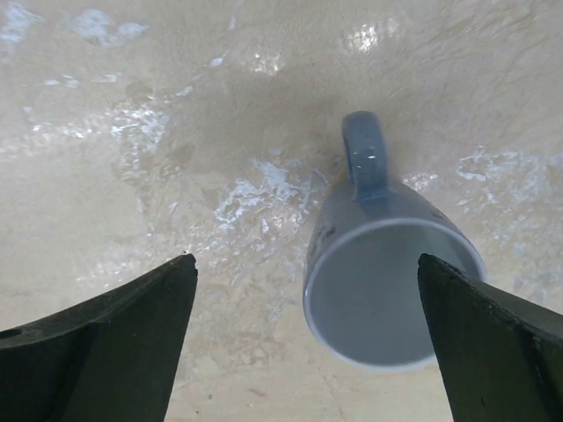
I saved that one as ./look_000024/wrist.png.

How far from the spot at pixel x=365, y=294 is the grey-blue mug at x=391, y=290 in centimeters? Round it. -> Estimated: 1 cm.
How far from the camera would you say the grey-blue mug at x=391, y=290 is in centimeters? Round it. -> That's 15 cm.
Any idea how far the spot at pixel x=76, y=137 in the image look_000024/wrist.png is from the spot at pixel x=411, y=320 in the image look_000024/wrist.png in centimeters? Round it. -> Somewhere around 19 cm.
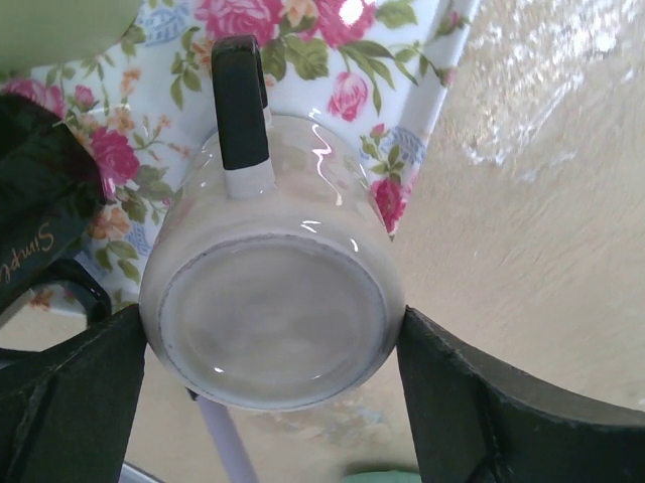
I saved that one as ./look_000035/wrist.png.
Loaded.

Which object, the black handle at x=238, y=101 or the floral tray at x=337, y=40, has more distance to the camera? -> the floral tray
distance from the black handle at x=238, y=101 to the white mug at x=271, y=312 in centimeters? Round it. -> It comes to 6 cm.
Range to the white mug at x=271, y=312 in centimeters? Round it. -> The depth is 12 cm.
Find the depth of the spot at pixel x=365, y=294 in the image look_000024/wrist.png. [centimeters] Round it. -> Roughly 15 cm.
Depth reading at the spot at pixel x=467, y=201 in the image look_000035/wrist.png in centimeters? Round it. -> Approximately 21 cm.
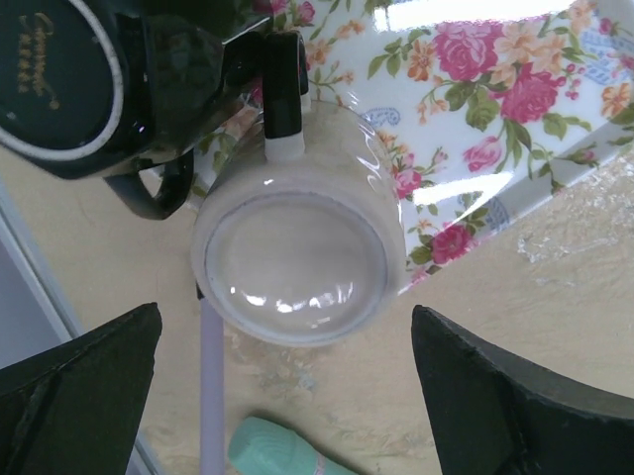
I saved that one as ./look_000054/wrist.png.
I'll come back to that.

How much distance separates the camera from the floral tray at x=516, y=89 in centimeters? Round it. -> About 20 cm.
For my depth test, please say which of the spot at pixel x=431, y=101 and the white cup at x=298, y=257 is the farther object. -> The spot at pixel x=431, y=101, I'd say.
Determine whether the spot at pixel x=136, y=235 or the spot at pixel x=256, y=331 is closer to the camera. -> I'd say the spot at pixel x=256, y=331.
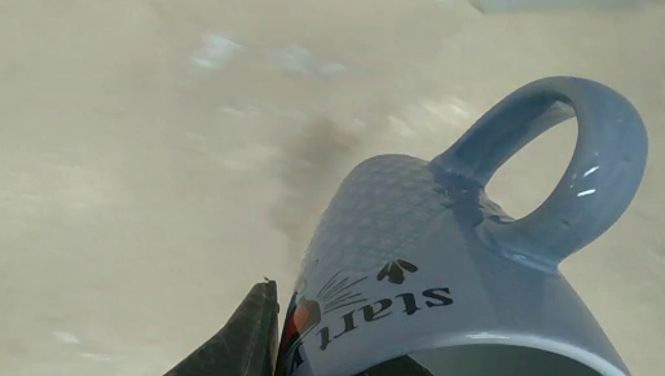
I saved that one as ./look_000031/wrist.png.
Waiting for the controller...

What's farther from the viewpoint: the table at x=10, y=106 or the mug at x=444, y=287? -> The table, by depth.
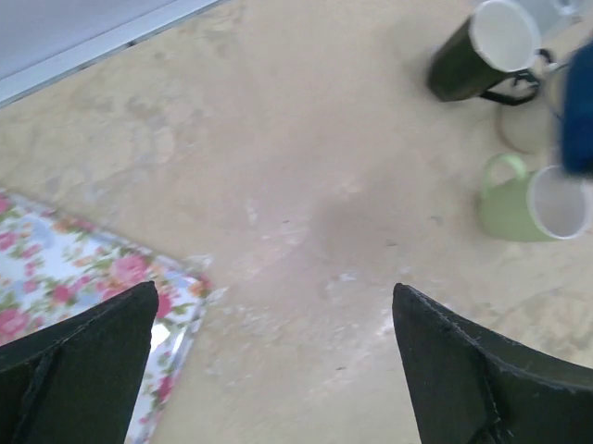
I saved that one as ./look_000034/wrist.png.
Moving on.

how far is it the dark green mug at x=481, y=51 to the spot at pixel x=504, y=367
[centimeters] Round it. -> That's roughly 43 cm.
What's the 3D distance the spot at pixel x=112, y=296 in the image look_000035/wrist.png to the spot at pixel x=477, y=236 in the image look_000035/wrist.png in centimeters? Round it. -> About 19 cm, straight-line.
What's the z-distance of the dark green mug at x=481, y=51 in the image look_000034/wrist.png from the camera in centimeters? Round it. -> Its depth is about 41 cm.
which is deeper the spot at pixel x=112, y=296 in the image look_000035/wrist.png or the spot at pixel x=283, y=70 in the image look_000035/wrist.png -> The spot at pixel x=112, y=296 in the image look_000035/wrist.png is deeper.
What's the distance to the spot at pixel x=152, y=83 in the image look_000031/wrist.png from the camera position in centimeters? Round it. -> It's 26 cm away.
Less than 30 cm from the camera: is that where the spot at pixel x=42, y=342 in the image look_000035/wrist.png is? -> Yes.
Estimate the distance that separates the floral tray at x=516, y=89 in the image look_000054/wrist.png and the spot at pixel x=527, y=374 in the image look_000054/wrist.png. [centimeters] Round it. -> Best guess: 16 cm.
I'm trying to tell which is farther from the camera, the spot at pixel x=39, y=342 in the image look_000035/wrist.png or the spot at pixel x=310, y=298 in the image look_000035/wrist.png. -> That's the spot at pixel x=39, y=342 in the image look_000035/wrist.png.
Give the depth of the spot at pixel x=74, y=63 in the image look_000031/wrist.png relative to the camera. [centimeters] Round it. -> The depth is 26 cm.
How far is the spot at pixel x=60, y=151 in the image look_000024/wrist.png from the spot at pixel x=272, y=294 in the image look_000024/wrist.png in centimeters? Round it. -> Close to 15 cm.
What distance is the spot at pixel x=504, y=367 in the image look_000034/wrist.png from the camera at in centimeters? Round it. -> The camera is 7 cm from the spot at pixel x=504, y=367 in the image look_000034/wrist.png.
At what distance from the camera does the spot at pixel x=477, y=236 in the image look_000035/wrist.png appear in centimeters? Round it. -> Estimated at 22 cm.
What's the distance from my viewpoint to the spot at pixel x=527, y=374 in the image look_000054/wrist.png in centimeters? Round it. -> It's 9 cm away.
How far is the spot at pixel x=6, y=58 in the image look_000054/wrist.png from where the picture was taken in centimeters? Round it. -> Approximately 10 cm.
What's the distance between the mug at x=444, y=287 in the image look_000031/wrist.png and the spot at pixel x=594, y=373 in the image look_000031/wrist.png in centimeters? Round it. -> It comes to 3 cm.
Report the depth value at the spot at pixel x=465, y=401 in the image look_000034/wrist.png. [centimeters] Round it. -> Its depth is about 9 cm.
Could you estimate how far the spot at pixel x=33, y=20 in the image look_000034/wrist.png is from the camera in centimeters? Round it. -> Roughly 38 cm from the viewpoint.
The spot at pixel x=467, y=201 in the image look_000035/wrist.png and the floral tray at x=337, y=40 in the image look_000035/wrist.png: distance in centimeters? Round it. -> 10 cm
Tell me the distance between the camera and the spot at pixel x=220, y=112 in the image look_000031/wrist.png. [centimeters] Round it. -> About 26 cm from the camera.
